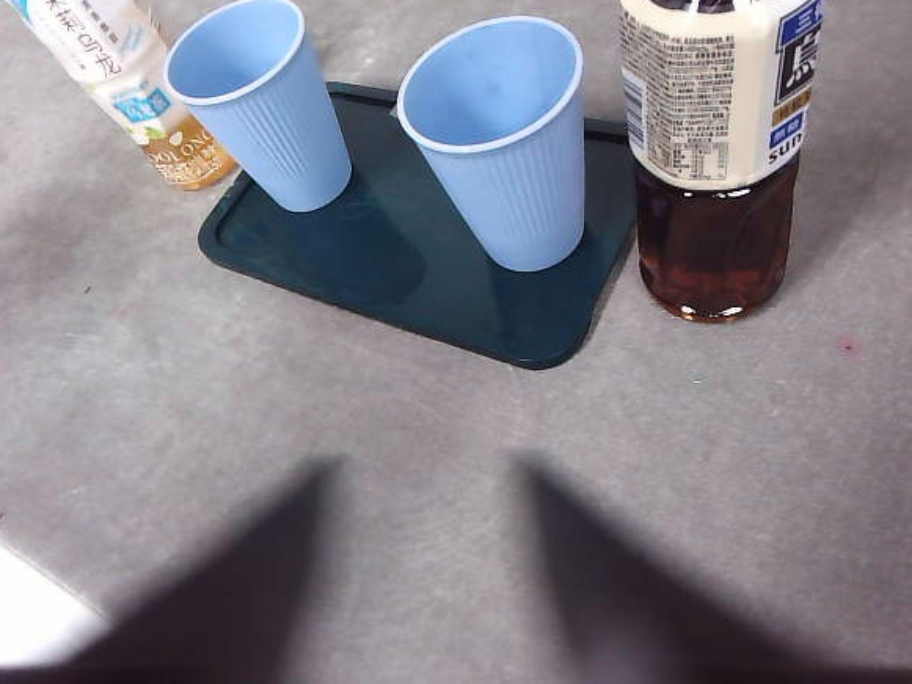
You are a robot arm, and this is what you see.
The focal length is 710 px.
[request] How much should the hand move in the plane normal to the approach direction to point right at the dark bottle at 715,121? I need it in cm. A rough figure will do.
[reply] The in-plane displacement from the gripper axis to the dark bottle at 715,121 amounts to 10 centimetres to the right and 4 centimetres up.
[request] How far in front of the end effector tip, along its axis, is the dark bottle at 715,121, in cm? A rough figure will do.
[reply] Roughly 14 centimetres.
